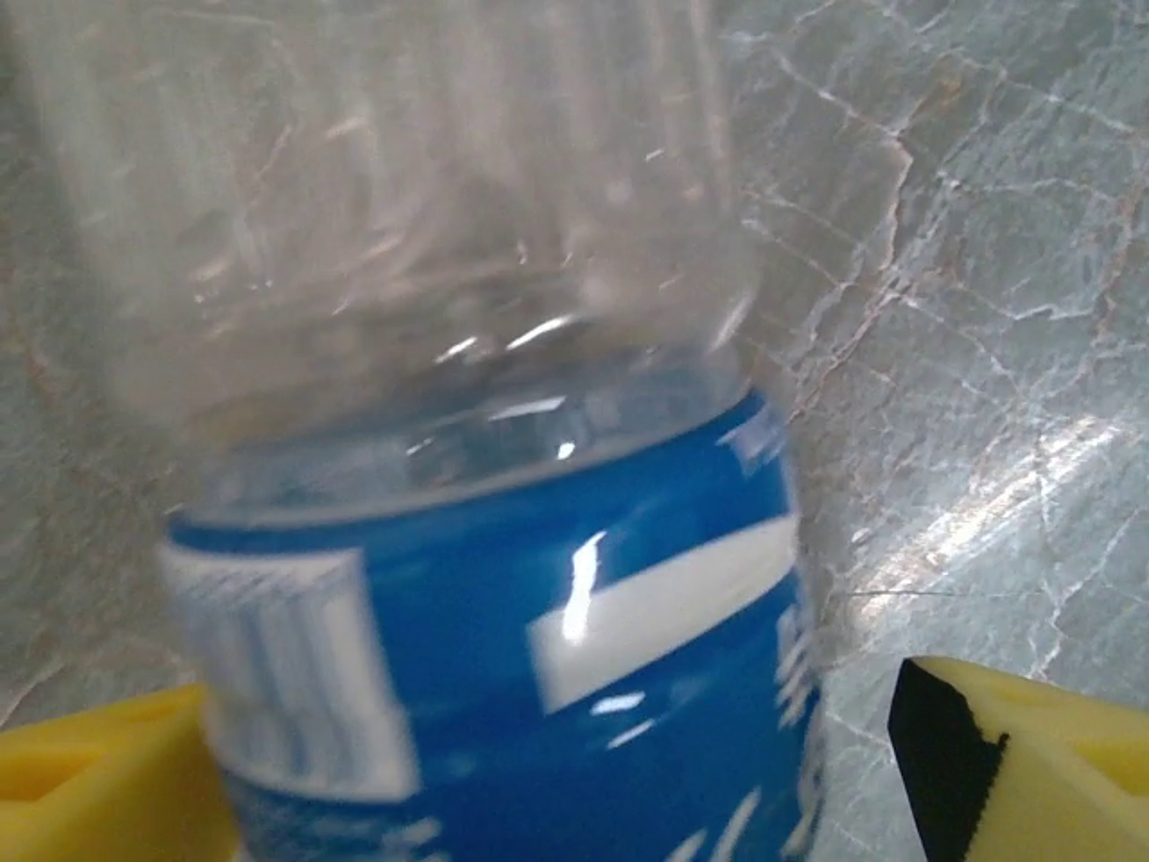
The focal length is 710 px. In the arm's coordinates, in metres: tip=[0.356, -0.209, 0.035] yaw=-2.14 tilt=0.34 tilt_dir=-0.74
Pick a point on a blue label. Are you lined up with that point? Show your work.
Blue label: at (505, 683)
Spot straight below the gripper: (574, 694)
Offset right in the picture ≈ -0.007 m
Offset up in the picture ≈ 0.013 m
Picture right, in the arm's axes = (cos(yaw), sin(yaw)) = (cos(-2.14), sin(-2.14)) = (-0.539, -0.842)
Picture up, in the arm's axes = (-sin(yaw), cos(yaw)) = (0.842, -0.539)
Move = offset right × picture right + offset up × picture up = -0.007 × (-0.539, -0.842) + 0.013 × (0.842, -0.539) = (0.015, -0.001) m
Goal = tip + move = (0.356, -0.209) + (0.015, -0.001) = (0.371, -0.210) m
Distance to move = √(0.015² + (-0.001)²) = 0.015 m
Lined up (within 0.02 m)? 0.015 < 0.02, so yes
